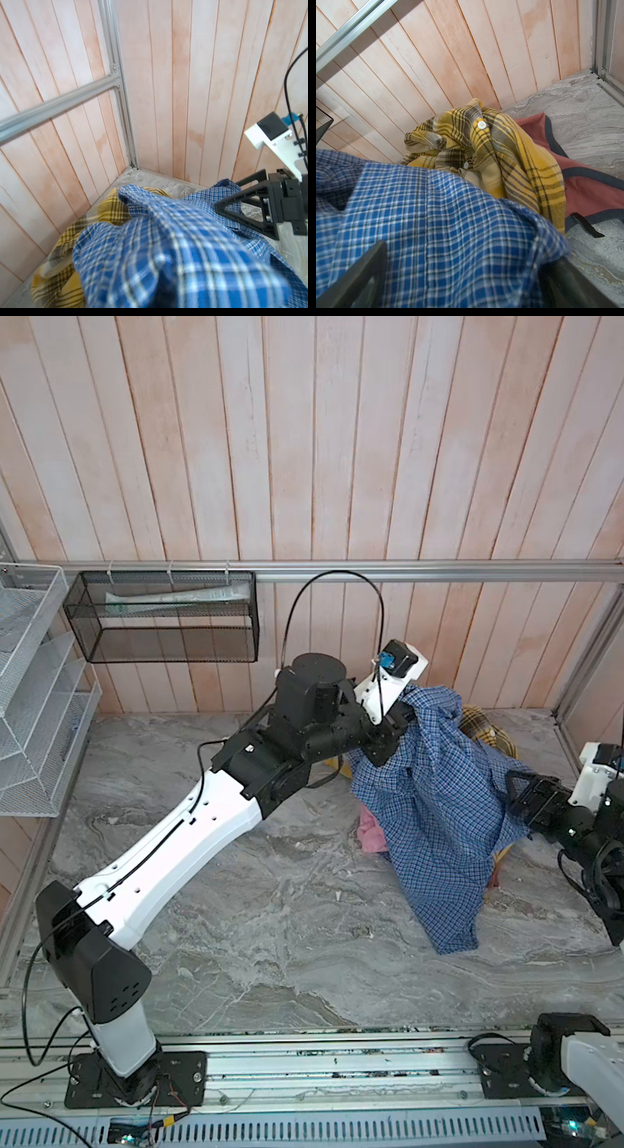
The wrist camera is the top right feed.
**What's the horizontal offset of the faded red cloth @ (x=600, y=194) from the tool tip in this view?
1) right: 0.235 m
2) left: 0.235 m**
1) right: 0.235 m

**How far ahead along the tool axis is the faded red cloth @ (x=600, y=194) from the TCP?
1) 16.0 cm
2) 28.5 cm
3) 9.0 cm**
1) 16.0 cm

